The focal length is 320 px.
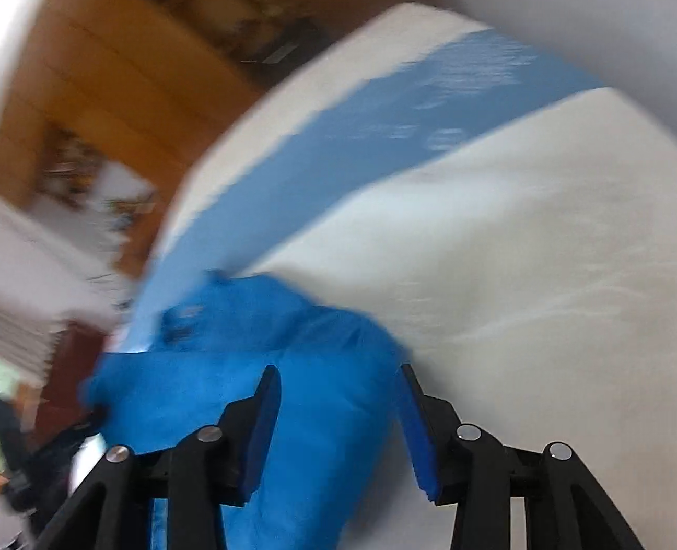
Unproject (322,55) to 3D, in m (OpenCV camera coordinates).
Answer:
(-0.046, -0.659, 0.804)

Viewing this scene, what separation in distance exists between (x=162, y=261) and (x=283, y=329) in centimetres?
66.4

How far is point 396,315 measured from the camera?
8.45 inches

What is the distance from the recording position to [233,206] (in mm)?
552

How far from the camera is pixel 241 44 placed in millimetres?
1633

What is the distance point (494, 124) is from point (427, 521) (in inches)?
11.80

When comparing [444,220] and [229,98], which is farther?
[229,98]

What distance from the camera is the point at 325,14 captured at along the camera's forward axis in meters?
1.508

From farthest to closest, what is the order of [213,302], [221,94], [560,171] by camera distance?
1. [221,94]
2. [213,302]
3. [560,171]

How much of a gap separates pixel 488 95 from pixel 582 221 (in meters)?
0.185

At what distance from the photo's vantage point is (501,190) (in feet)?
0.667

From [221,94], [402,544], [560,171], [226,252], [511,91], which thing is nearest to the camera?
[402,544]

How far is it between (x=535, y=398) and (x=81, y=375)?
2.879m

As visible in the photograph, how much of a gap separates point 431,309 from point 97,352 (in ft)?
9.450

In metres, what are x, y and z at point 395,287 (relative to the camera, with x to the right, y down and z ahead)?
(0.040, 0.009, 0.226)

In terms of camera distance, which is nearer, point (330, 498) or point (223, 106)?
point (330, 498)

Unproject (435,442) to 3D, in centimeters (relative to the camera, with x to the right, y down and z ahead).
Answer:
(2.5, 4.3, 7.3)

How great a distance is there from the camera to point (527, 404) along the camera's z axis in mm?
132

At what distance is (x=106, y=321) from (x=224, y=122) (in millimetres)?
2044

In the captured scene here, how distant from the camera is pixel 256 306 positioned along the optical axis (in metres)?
0.303

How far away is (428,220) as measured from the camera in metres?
0.237

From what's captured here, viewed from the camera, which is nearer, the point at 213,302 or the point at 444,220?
the point at 444,220

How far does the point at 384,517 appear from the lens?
0.473ft
